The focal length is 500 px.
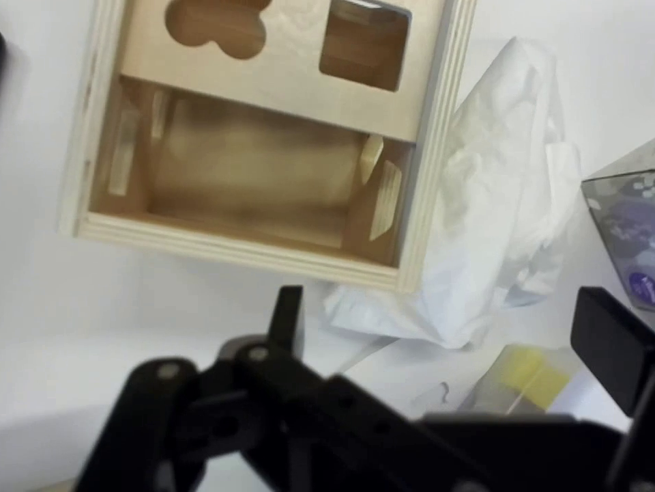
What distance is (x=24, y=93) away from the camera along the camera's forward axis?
30.3cm

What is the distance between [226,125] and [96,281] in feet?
0.417

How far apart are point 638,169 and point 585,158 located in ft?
0.174

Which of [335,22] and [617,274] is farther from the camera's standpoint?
[617,274]

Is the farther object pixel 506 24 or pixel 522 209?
pixel 506 24

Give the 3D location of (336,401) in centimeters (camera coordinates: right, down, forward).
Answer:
(0.2, 2.8, 9.1)

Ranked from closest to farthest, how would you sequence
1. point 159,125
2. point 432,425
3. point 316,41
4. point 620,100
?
point 432,425 < point 316,41 < point 159,125 < point 620,100

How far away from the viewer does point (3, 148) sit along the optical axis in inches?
11.94

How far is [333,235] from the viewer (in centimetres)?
33.2

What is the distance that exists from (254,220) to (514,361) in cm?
20.7

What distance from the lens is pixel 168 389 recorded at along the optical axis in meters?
0.102

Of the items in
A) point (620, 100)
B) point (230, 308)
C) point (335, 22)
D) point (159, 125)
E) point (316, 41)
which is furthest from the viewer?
point (620, 100)

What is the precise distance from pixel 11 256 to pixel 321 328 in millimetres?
195

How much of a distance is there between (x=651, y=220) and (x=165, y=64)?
304mm

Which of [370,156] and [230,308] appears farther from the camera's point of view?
[230,308]

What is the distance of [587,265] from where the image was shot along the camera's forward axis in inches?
14.78

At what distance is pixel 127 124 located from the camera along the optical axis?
22.0 centimetres

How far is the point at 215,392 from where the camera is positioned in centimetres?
11.2

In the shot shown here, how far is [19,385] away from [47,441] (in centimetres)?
4.0

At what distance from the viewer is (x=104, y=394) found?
32.2 centimetres

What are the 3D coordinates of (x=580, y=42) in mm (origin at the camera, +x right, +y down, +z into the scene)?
(186, -150, 362)

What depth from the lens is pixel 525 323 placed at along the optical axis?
36.9 centimetres

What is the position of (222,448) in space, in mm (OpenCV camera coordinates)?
(-24, 47, 117)
